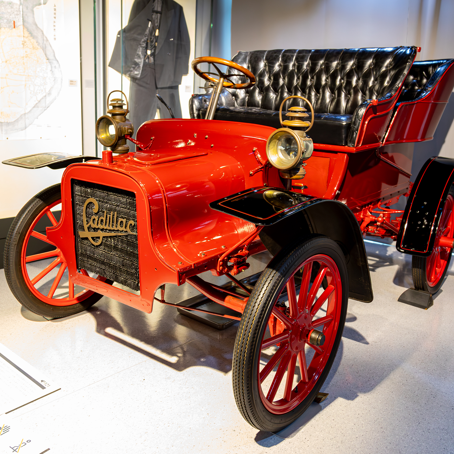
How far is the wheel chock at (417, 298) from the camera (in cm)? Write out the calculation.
Edge pixels: (401, 294), (433, 304)
Real size: about 22.6 cm
Size in pixels = sqrt((433 - 401)^2 + (304 - 294)^2) = 34 px
Focal length: about 450 px
Distance from the camera = focal length * real size / size in pixels = 450 * 22.6 / 34 = 299.1 cm
